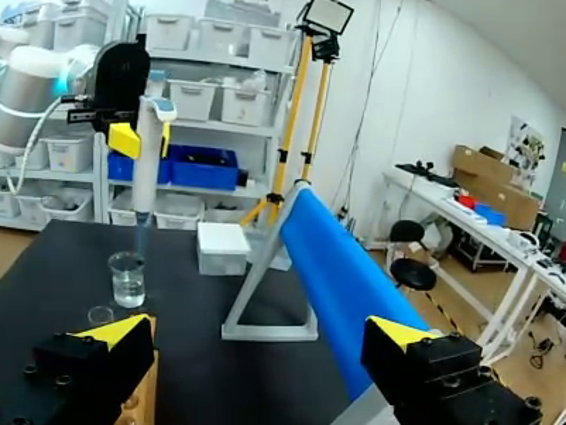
From where the picture was taken, the spot at pixel column 335, row 340 is about 0.20 m away.
From where the picture was taken, the spot at pixel column 374, row 237 is about 2.96 m away.
From where the picture was taken, the spot at pixel column 100, row 163 is about 1.64 m away.
From where the picture was taken, the spot at pixel column 443, row 233 is about 2.78 m away.
From where the picture was taken, the spot at pixel column 146, row 157 is about 0.26 m away.
From where the picture was taken, the spot at pixel column 467, row 30 is about 2.44 m away.
